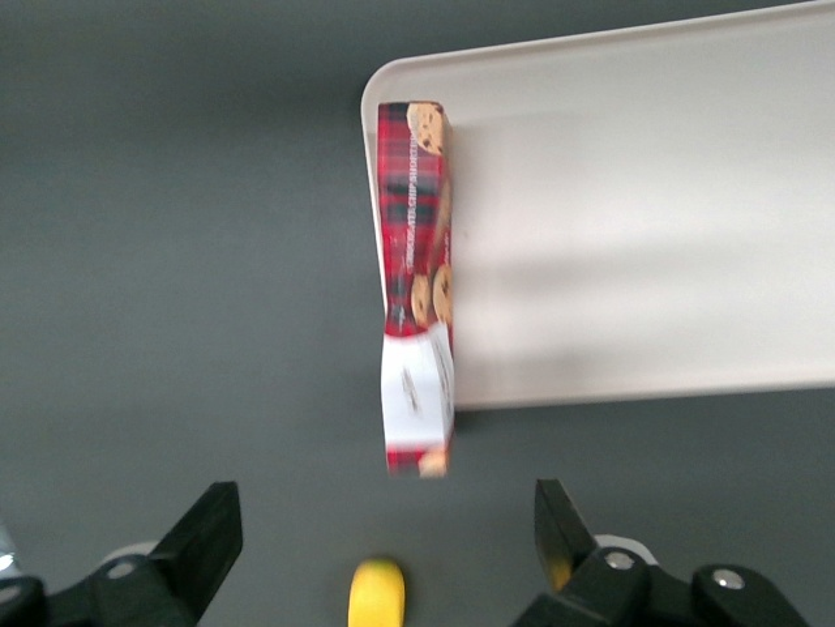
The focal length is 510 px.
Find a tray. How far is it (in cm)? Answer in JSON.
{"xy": [652, 209], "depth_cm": 36.0}
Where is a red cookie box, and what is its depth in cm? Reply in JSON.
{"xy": [414, 280], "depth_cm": 29.0}
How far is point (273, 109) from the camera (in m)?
0.368
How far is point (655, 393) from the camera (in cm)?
39.2
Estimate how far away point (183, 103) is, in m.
0.373
